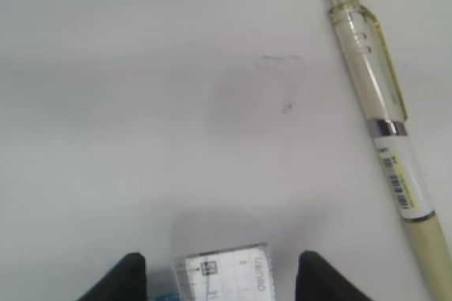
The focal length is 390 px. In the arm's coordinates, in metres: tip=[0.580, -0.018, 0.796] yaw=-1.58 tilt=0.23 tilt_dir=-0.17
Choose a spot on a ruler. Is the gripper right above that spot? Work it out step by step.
Ruler: pixel (226, 285)
Going straight down, the gripper lands at: (221, 280)
Offset right in the image ≈ 0.001 m
Offset up in the image ≈ 0.000 m
Image right, in the arm's axes = (cos(yaw), sin(yaw)) = (cos(-1.58), sin(-1.58)) = (-0.009, -1.000)
Image up, in the arm's axes = (-sin(yaw), cos(yaw)) = (1.000, -0.009)
Move = offset right × image right + offset up × image up = 0.001 × (-0.009, -1.000) + 0.000 × (1.000, -0.009) = (0.000, -0.001) m
New position = tip + move = (0.580, -0.018) + (0.000, -0.001) = (0.580, -0.019) m
Distance to move = √(0.000² + (-0.001)²) = 0.001 m
Lined up (within 0.02 m)? 0.001 < 0.02, so yes
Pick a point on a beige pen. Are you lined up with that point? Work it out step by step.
Beige pen: pixel (356, 25)
Going straight down, the gripper lands at: (221, 280)
Offset right in the image ≈ 0.046 m
Offset up in the image ≈ 0.081 m
Image right, in the arm's axes = (cos(yaw), sin(yaw)) = (cos(-1.58), sin(-1.58)) = (-0.009, -1.000)
Image up, in the arm's axes = (-sin(yaw), cos(yaw)) = (1.000, -0.009)
Move = offset right × image right + offset up × image up = 0.046 × (-0.009, -1.000) + 0.081 × (1.000, -0.009) = (0.081, -0.047) m
New position = tip + move = (0.580, -0.018) + (0.081, -0.047) = (0.661, -0.065) m
Distance to move = √(0.081² + (-0.047)²) = 0.094 m
Lined up (within 0.02 m)? 0.094 ≥ 0.02, so no
